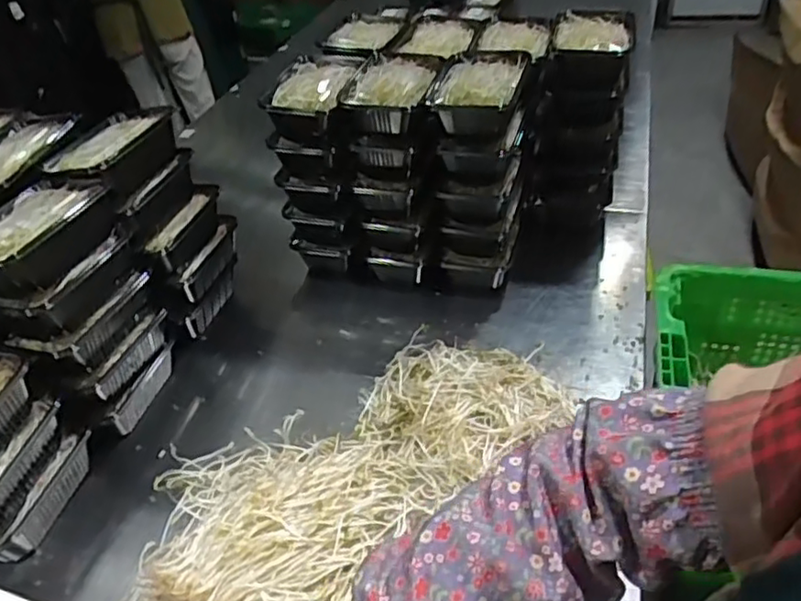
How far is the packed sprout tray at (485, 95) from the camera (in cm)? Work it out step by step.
Edges: (426, 96), (520, 96)
Real size ≈ 13.2 cm
Size in the image = 520 - 426 = 94 px
Focal length ≈ 640 px
Distance from the camera = focal length × real size / size in the image = 640 × 13.2 / 94 = 89.9 cm
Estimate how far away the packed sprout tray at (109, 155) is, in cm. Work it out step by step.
Edges: (60, 182), (168, 107)
Real size ≈ 17.9 cm
Size in the image = √((168 - 60)² + (182 - 107)²) = 131 px
Distance from the camera = focal length × real size / size in the image = 640 × 17.9 / 131 = 87.5 cm
